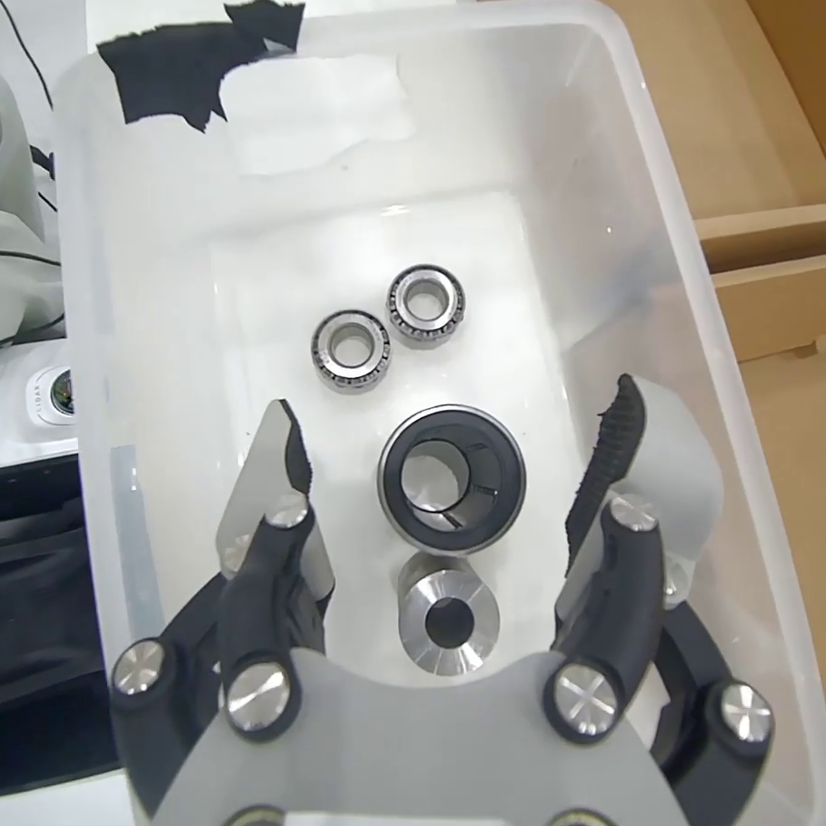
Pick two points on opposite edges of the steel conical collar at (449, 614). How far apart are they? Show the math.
Actual span ~ 3.7 cm
Edges: (398, 614), (499, 614)
Span in pixels = 499 - 398 = 101 px
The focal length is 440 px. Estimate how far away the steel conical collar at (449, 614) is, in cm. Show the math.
Depth = focal length * actual span / span in pixels = 440 * 3.7 / 101 = 16.1 cm
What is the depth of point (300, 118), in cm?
16.9
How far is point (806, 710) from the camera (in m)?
0.120
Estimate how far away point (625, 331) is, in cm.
17.5
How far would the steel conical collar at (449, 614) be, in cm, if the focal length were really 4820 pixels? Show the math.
Depth = focal length * actual span / span in pixels = 4820 * 3.7 / 101 = 176.6 cm
